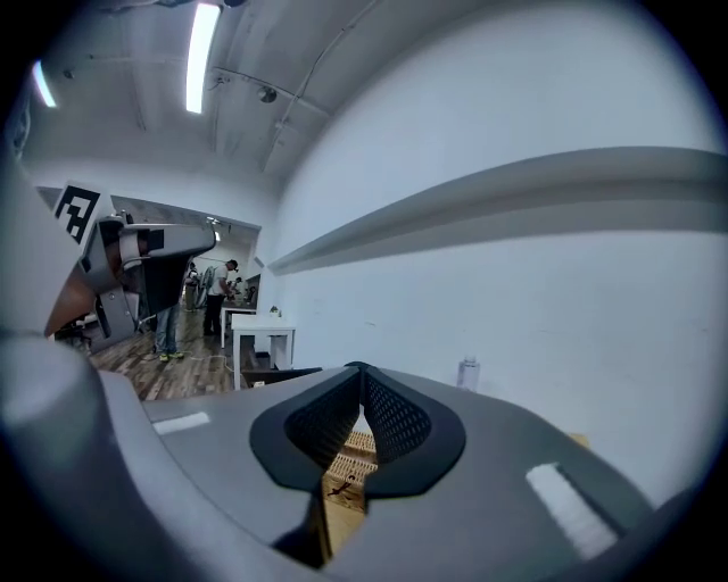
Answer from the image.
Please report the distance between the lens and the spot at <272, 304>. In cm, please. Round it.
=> Somewhere near 238 cm.
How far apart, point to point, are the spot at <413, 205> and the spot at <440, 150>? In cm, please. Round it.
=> approx 22 cm
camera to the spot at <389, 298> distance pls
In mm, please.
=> Roughly 790 mm.
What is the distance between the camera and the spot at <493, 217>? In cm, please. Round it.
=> It's about 48 cm away.
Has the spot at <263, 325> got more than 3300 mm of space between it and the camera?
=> nope
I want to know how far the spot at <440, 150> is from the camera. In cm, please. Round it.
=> Depth: 47 cm.
